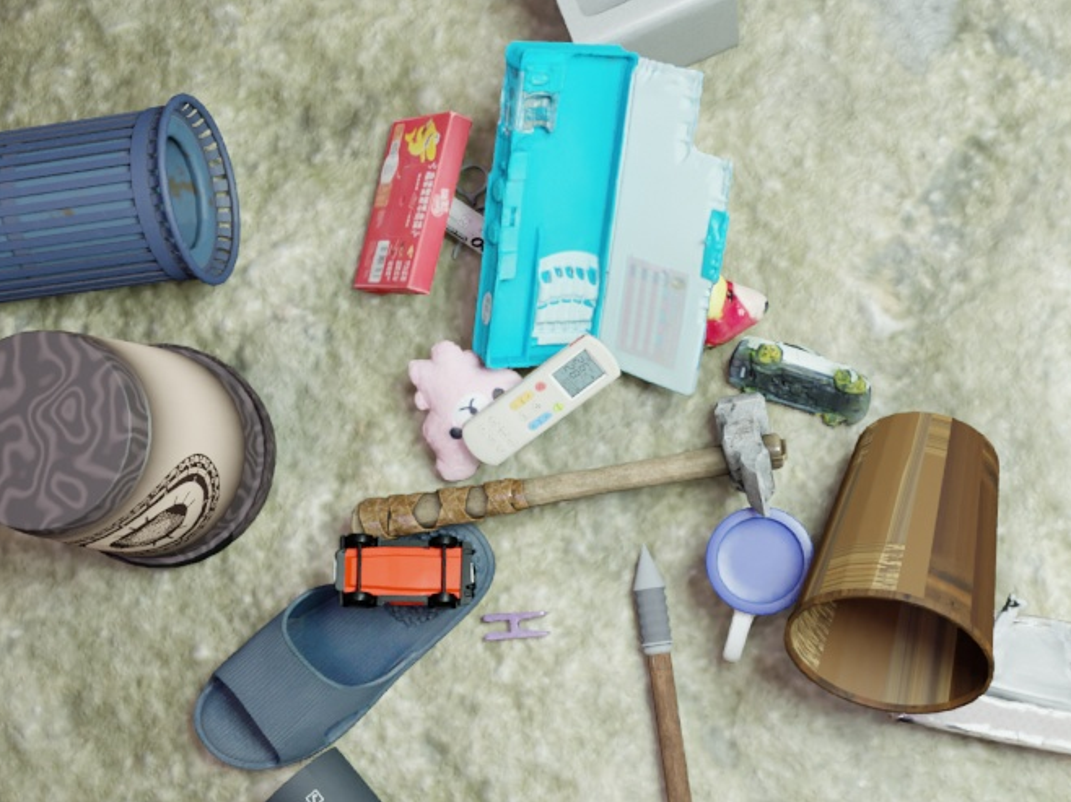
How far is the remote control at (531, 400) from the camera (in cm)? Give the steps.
Edges: (469, 451), (608, 350)
Real size across the view ~ 12.2 cm
Apparent size = sqrt((608 - 469)**2 + (451 - 350)**2) = 172 px
Focal length ~ 1490 px
Depth = focal length * real size / apparent size = 1490 * 12.2 / 172 = 105.7 cm
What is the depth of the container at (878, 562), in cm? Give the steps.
Edges: (895, 413), (895, 713)
Real size across the view ~ 20.0 cm
Apparent size = 713 - 413 = 300 px
Depth = focal length * real size / apparent size = 1490 * 20.0 / 300 = 99.3 cm
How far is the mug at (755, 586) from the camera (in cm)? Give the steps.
Edges: (739, 509), (739, 659)
Real size across the view ~ 10.6 cm
Apparent size = 659 - 509 = 150 px
Depth = focal length * real size / apparent size = 1490 * 10.6 / 150 = 105.3 cm
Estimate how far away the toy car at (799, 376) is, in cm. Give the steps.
Edges: (731, 353), (868, 408)
Real size across the view ~ 10.7 cm
Apparent size = sqrt((868 - 731)**2 + (408 - 353)**2) = 148 px
Depth = focal length * real size / apparent size = 1490 * 10.7 / 148 = 107.7 cm
